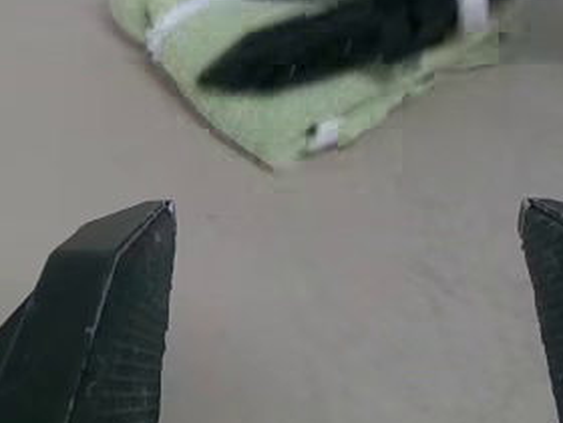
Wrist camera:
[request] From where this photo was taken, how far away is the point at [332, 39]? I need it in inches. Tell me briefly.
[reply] Its depth is about 12.1 in.
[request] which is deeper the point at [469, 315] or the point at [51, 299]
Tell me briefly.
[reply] Looks like the point at [469, 315].
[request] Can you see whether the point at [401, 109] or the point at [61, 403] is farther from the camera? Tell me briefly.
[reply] The point at [401, 109] is more distant.
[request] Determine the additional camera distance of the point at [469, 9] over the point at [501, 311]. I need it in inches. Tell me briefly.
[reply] The point at [469, 9] is farther by 1.9 in.
